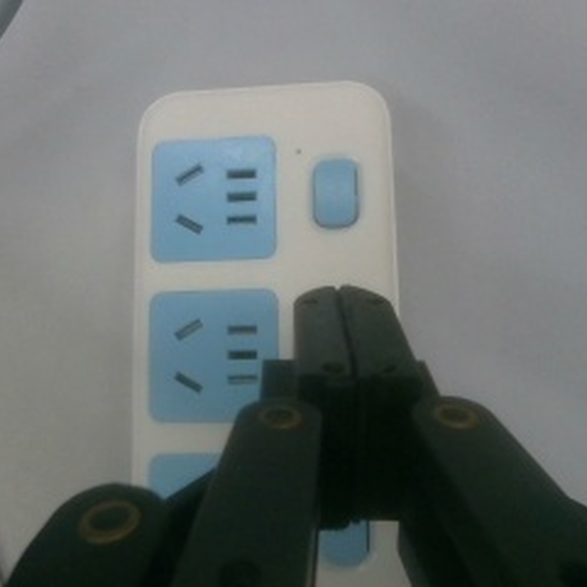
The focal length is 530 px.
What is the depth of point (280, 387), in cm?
8.3
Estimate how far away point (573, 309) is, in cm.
16.0
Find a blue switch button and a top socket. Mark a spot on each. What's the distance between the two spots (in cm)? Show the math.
Blue switch button: pixel (336, 187), depth ~ 14.0 cm
Top socket: pixel (214, 174), depth ~ 14.4 cm
Offset across the image ~ 3.3 cm
Depth offset = 14.4 - 14.0 = 0.4 cm
Straight-line distance = sqrt(offset across the image**2 + depth offset**2) = sqrt(3.3**2 + 0.4**2) = 3.3 cm
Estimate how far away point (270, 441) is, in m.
0.066
